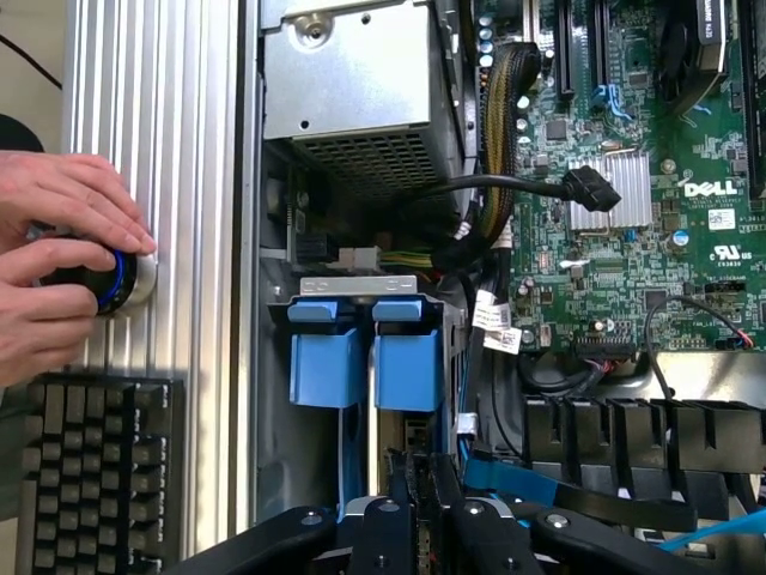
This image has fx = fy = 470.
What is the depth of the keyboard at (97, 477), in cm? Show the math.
Real size: about 12.1 cm
Edges: (25, 473), (181, 482)
Size in the image = sqrt((181 - 25)^2 + (482 - 473)^2) = 156 px
Distance = focal length * real size / size in the image = 470 * 12.1 / 156 = 36.5 cm
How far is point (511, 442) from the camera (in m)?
0.288
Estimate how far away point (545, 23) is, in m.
0.293
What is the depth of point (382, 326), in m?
0.169
